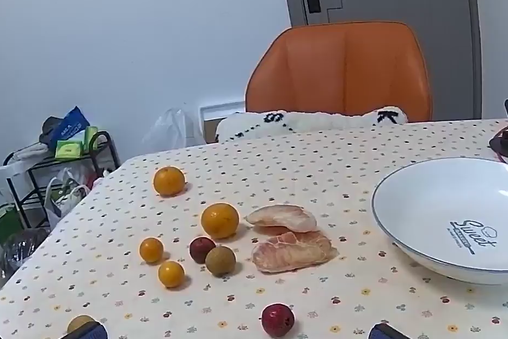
In real life, the one that is shorter in length out of the yellowish fruit located at (219, 219) and the small red fruit located at (276, 320) is the small red fruit.
Measured along the camera's axes, the move that sends the dark red fruit located at (201, 246) to where the small red fruit located at (276, 320) is comes to 6.3 centimetres right, 4.9 centimetres down and 10.7 centimetres back.
The white plate located at (482, 221) is placed, relative to the small red fruit located at (276, 320), to the right in this shot.
The answer for where the yellowish fruit located at (219, 219) is vertically in the image relative to the small red fruit located at (276, 320) is up.
the on-screen vertical direction for getting the white plate located at (482, 221) to the small red fruit located at (276, 320) is down
The white plate located at (482, 221), when compared with the yellowish fruit located at (219, 219) in the photo, sits on the right.
